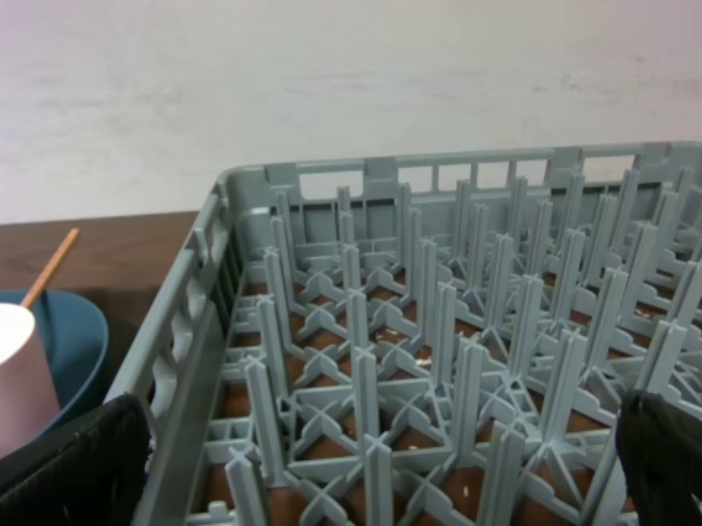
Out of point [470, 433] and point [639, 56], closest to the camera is point [470, 433].
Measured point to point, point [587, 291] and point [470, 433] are 20 cm apart.
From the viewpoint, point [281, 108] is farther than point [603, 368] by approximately 25 cm.
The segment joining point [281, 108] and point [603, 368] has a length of 43 cm.
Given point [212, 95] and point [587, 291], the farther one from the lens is point [212, 95].
